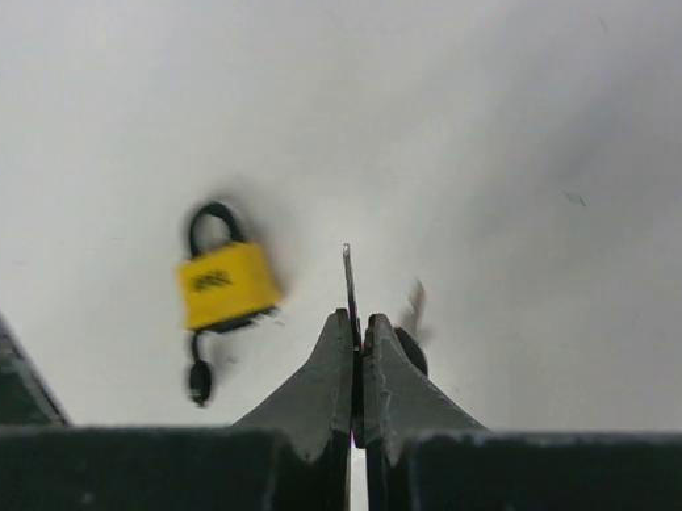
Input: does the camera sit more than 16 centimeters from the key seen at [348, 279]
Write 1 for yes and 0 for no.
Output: 1
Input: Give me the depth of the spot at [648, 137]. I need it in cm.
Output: I'd estimate 25.5 centimeters.
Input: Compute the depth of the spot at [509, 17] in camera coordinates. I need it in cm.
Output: Looks like 26.6 centimeters.
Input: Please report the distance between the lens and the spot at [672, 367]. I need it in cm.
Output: About 26.0 centimeters from the camera.
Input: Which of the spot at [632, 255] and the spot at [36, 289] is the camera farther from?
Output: Probably the spot at [36, 289].
